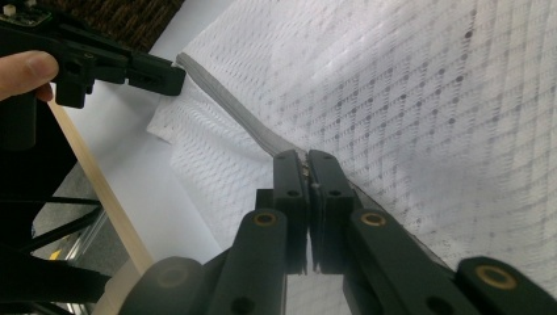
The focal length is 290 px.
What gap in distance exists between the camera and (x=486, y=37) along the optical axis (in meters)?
0.103

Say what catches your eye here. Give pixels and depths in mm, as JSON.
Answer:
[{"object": "zipper", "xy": [230, 109], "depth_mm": 201}]

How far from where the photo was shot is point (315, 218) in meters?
0.086

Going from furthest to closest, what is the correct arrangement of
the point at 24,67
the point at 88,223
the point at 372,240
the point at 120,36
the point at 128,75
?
1. the point at 88,223
2. the point at 120,36
3. the point at 128,75
4. the point at 24,67
5. the point at 372,240

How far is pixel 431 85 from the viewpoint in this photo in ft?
0.375

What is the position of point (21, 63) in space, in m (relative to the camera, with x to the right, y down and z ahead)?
(-0.161, -0.060, 0.178)

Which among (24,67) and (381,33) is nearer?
(381,33)

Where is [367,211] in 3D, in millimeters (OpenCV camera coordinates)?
(23, 14, 74)

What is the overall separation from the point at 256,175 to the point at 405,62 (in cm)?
10.8

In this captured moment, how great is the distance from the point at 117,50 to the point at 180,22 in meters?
0.098

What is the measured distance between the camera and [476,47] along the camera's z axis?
10.4 centimetres

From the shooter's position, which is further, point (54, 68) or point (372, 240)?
point (54, 68)

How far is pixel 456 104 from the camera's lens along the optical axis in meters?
0.111

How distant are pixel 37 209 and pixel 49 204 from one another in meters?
0.124

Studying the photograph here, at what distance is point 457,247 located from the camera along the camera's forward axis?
107 mm

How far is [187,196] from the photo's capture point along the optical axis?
21.4cm

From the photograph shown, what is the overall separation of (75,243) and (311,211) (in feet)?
5.778

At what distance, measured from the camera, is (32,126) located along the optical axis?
0.744 feet
